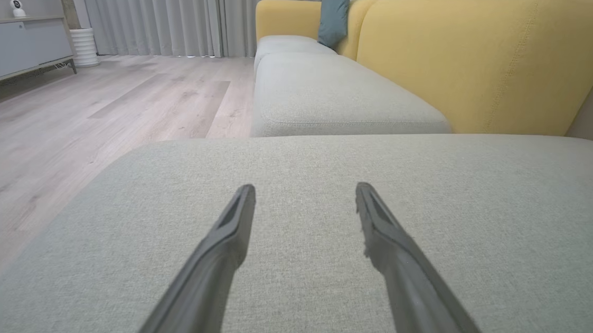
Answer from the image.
- What is the distance between the camera and the teal pillow near x=336, y=7? Roughly is fine.
- Roughly 1.7 m from the viewpoint.
- What is the distance between the camera and the spot at x=513, y=232? Roughly is fine.
- Roughly 0.3 m.
- Distance of the spot at x=270, y=167 from the lens? Roughly is fine.
- Somewhere near 0.4 m.
- Give me the depth of the spot at x=79, y=59. Roughly is fine.
- That's 2.6 m.
- Camera-to-spot at x=113, y=48 range? Roughly is fine.
- It's 3.3 m away.
- I'd like the distance from the camera to the spot at x=103, y=74. Roughly is fine.
- The depth is 2.5 m.
- please estimate depth for the spot at x=180, y=46
Roughly is fine.
- 3.4 m, roughly.
- How far is the spot at x=98, y=11 from me, looking through this camera? Roughly is fine.
- 3.1 m.
